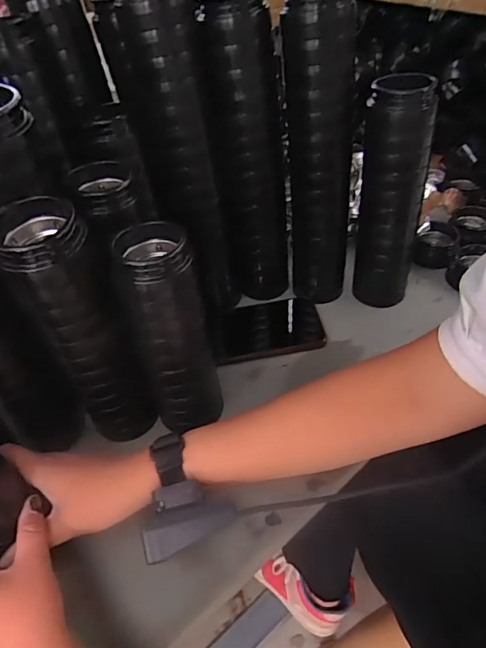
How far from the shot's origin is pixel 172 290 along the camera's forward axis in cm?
33.3

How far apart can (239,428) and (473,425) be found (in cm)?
17.0

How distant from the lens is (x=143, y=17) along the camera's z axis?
35.1 cm

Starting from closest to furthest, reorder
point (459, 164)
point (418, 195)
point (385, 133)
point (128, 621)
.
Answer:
point (128, 621) → point (385, 133) → point (418, 195) → point (459, 164)

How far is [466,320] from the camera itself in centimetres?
29.7

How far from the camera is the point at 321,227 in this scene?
1.624 ft

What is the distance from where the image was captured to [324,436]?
345 millimetres

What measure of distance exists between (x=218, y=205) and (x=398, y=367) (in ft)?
0.820

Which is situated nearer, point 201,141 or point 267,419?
point 267,419

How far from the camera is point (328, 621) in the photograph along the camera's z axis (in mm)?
705

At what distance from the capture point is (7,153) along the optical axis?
0.296 meters

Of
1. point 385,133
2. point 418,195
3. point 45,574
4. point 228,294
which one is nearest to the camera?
point 45,574

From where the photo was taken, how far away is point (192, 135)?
1.366 ft

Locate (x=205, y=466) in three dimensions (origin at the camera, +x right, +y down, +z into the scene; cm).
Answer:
(-2.8, 10.7, 34.4)

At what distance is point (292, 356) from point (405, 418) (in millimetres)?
183

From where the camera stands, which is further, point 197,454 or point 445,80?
point 445,80

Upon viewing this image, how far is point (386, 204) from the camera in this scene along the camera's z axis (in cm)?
45.5

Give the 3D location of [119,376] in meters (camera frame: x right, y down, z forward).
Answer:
(-0.102, 0.044, 0.378)

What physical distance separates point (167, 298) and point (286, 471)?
0.163 m

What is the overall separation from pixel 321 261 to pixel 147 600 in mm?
371

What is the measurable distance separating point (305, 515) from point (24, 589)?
220 mm

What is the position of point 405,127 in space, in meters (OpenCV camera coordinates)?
(0.145, -0.175, 0.407)

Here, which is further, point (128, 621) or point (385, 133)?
point (385, 133)
